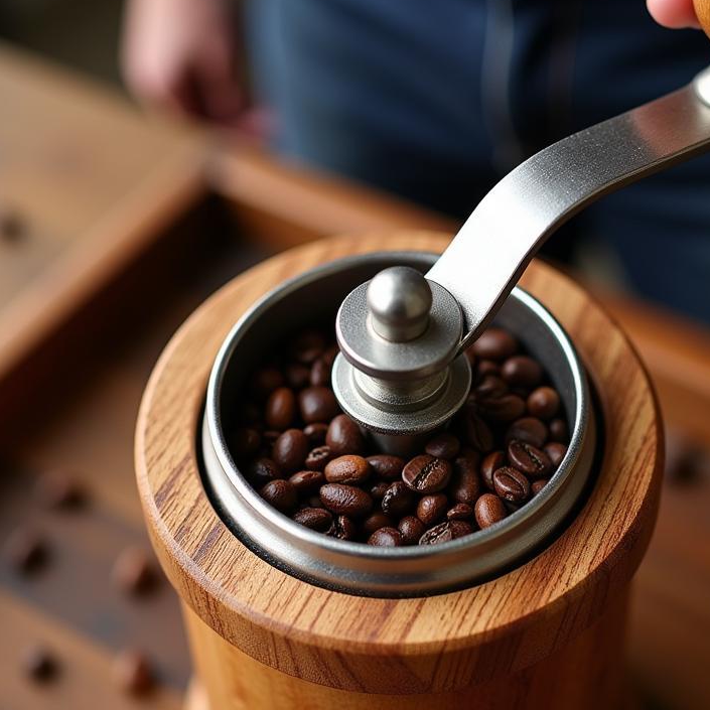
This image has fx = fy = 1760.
Q1. check: width of the grinder central shaft at 401,355 < 4.6 cm? Yes or no?
A1. Yes.

Q2. How far into the scene is the grinder central shaft at 401,355, counting from the camera in cm?
A2. 35

